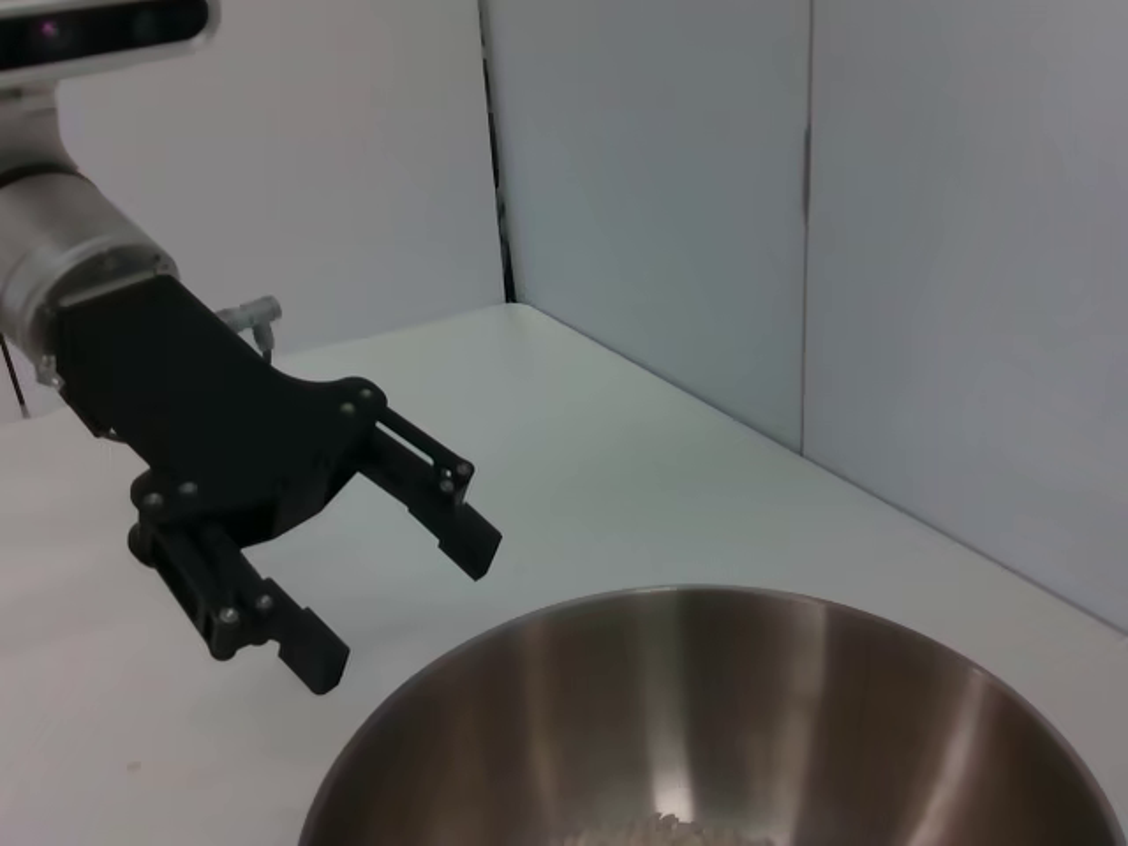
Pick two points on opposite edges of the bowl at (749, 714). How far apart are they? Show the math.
Actual span ≈ 20.4 cm
Edges: (372, 716), (1038, 716)
Span in pixels = 1038 - 372 = 666 px
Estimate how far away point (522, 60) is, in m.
0.830
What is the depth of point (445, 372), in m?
0.845
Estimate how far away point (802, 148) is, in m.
0.590
